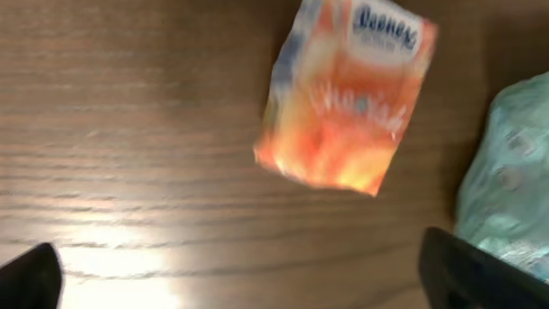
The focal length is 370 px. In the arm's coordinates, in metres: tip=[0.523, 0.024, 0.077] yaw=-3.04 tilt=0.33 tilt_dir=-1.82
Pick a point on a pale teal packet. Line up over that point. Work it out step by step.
Pale teal packet: pixel (532, 181)
Where the gripper would land: (210, 186)
Offset right in the picture ≈ 0.135 m
Offset up in the picture ≈ 0.009 m
Picture right, in the arm's axes = (cos(yaw), sin(yaw)) = (cos(-3.04), sin(-3.04)) = (-0.995, -0.101)
Picture up, in the arm's axes = (-sin(yaw), cos(yaw)) = (0.101, -0.995)
Move = offset right × picture right + offset up × picture up = 0.135 × (-0.995, -0.101) + 0.009 × (0.101, -0.995) = (-0.133, -0.023) m
Goal = tip + move = (0.523, 0.024) + (-0.133, -0.023) = (0.390, 0.001) m
Distance to move = √((-0.133)² + (-0.023)²) = 0.135 m
Lined up to begin with (within 0.02 m)? 0.135 ≥ 0.02, so no
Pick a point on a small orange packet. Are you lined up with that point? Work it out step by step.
Small orange packet: pixel (346, 87)
Where the gripper would land: (210, 186)
Offset right in the picture ≈ 0.049 m
Offset up in the picture ≈ 0.048 m
Picture right, in the arm's axes = (cos(yaw), sin(yaw)) = (cos(-3.04), sin(-3.04)) = (-0.995, -0.101)
Picture up, in the arm's axes = (-sin(yaw), cos(yaw)) = (0.101, -0.995)
Move = offset right × picture right + offset up × picture up = 0.049 × (-0.995, -0.101) + 0.048 × (0.101, -0.995) = (-0.044, -0.053) m
Goal = tip + move = (0.523, 0.024) + (-0.044, -0.053) = (0.479, -0.029) m
Distance to move = √((-0.044)² + (-0.053)²) = 0.069 m
Lined up (within 0.02 m)? 0.069 ≥ 0.02, so no
